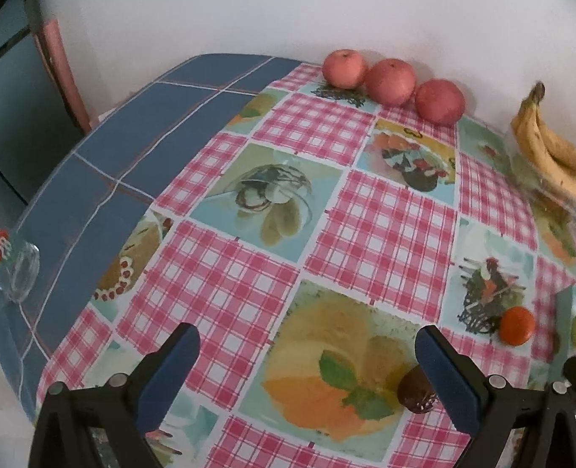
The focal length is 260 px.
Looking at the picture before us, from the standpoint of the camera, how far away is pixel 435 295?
0.187 meters

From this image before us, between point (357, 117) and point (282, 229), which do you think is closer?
point (282, 229)

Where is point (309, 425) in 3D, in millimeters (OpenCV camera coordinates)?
(13, 131, 142)

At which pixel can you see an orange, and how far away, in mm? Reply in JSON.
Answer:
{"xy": [517, 325], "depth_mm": 140}

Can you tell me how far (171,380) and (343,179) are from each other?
226 millimetres

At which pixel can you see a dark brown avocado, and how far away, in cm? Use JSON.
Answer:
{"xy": [416, 391], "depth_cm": 12.9}

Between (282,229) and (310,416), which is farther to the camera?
(282,229)

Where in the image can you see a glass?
(16, 266)

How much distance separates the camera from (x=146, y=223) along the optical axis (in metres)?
0.232

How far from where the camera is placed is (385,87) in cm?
30.4

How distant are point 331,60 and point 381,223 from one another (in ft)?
0.893

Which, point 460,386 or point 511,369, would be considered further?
point 511,369

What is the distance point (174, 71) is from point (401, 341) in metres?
0.598

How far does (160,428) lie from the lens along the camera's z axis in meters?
0.137

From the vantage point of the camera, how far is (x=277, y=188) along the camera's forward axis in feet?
0.809

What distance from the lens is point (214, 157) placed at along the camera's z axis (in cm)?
27.4

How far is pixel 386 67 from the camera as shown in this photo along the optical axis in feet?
0.956

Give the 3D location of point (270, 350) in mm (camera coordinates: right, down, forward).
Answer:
(-14, 83, 172)

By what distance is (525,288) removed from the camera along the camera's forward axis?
0.180 metres

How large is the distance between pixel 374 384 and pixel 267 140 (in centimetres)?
26.3
